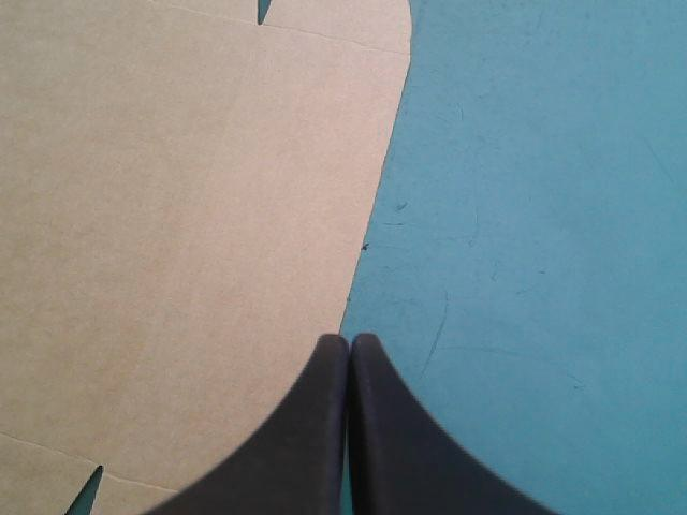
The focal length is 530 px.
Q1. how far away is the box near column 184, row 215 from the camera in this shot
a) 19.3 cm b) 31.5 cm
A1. b

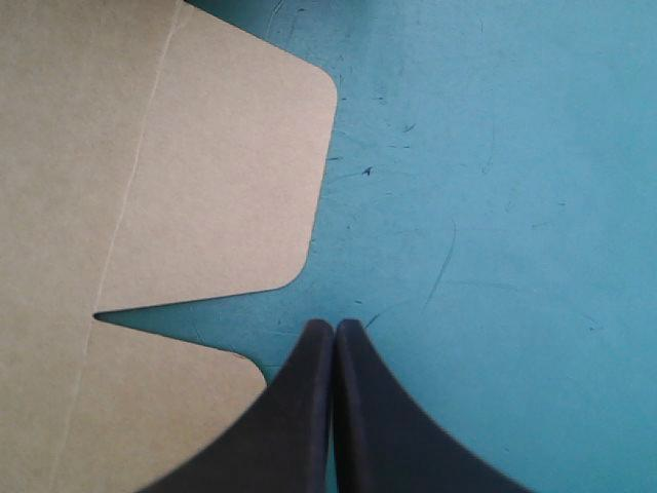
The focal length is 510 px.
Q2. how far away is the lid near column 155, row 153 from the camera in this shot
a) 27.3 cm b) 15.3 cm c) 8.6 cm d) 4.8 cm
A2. a

